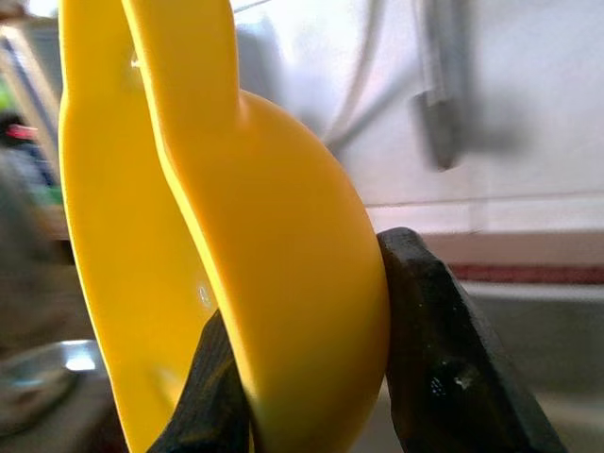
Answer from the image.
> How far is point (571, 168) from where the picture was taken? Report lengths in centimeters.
34.6 centimeters or so.
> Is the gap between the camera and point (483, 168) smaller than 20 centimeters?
no
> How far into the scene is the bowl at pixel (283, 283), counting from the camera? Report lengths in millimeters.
Around 59 millimeters.
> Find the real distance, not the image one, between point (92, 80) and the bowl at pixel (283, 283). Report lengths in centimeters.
The distance is about 8.2 centimeters.
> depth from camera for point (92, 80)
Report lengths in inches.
4.0 inches or so.
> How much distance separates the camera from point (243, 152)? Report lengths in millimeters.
Estimated at 62 millimeters.
